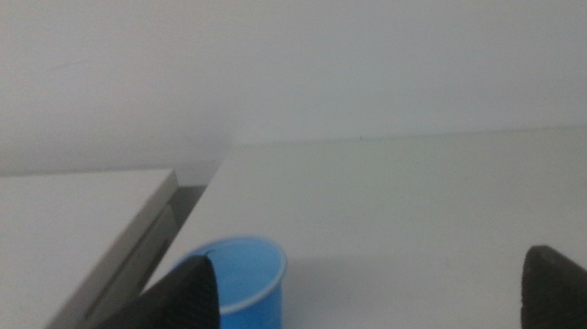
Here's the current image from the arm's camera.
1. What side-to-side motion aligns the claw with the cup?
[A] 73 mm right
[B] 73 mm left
[B]
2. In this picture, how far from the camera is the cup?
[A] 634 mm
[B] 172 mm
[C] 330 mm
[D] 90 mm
[C]
